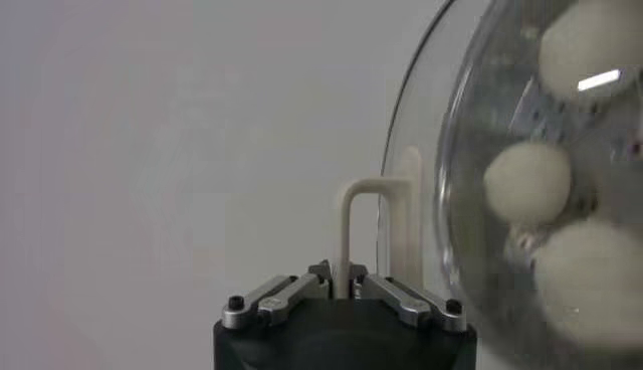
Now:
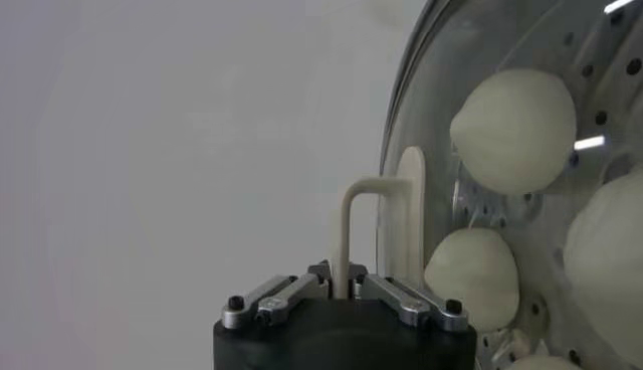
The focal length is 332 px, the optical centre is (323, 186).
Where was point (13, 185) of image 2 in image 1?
[100, 70]
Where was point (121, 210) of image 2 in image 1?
[192, 108]
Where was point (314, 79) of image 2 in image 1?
[385, 19]
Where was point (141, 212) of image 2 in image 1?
[210, 113]
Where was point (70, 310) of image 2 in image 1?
[138, 188]
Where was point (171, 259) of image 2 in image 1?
[232, 160]
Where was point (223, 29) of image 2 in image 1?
out of view
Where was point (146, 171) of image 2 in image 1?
[219, 77]
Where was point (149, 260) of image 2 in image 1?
[212, 157]
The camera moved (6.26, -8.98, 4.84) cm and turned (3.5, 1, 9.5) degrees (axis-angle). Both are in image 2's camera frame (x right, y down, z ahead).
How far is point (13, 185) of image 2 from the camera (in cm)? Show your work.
Same point in image 1: (100, 70)
Lens distortion: small
Corrected for the turn = (100, 70) rotated by (-3.5, -1, -9.5) degrees = (81, 129)
Disparity in x = 81 - 13 = 68 px
Pixels from centre = 81 - 323 = -242 px
Depth = (focal length × move right - pixels from centre × move ahead) / disparity = (332 × 6.26 - (-242) × 4.84) / 68 = (2078.32 - (-1171.28)) / 68 = 3249.6 / 68 = 47.8 cm
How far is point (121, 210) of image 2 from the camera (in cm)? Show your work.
Same point in image 1: (192, 108)
Lens distortion: small
Corrected for the turn = (192, 108) rotated by (-3.5, -1, -9.5) degrees = (177, 152)
Disparity in y = 152 - 210 = -58 px
Pixels from centre = 152 - 186 = -34 px
Depth = (focal length × move down - pixels from centre × move ahead) / disparity = (332 × (-8.98) - (-34) × 4.84) / (-58) = (-2981.36 - (-164.56)) / (-58) = -2816.8 / (-58) = 48.6 cm
